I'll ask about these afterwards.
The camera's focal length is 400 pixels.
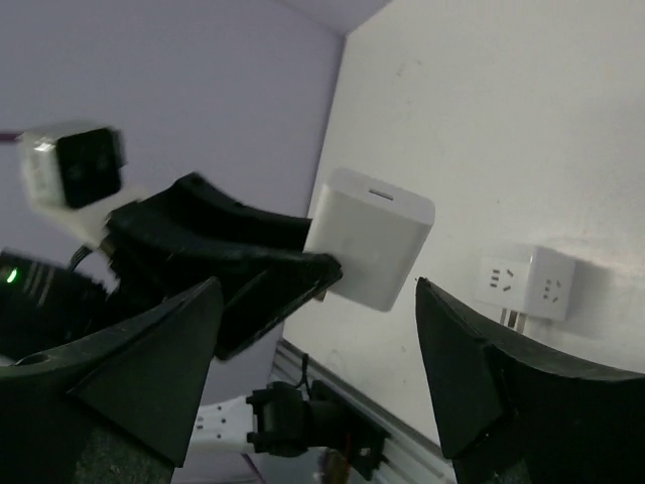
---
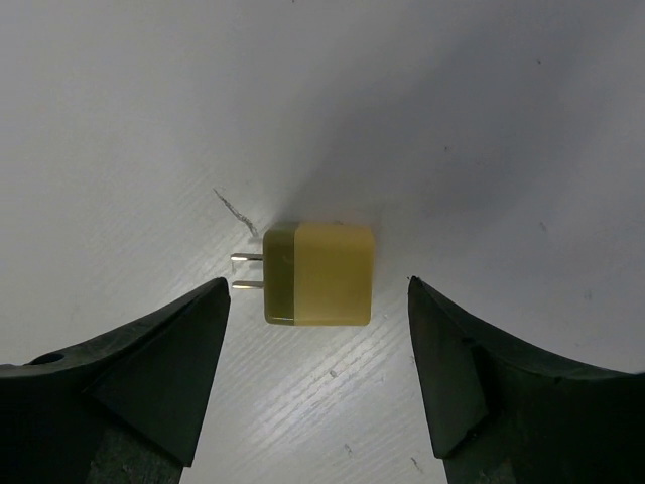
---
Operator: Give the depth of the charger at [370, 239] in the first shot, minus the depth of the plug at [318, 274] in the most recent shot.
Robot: 3.1 cm
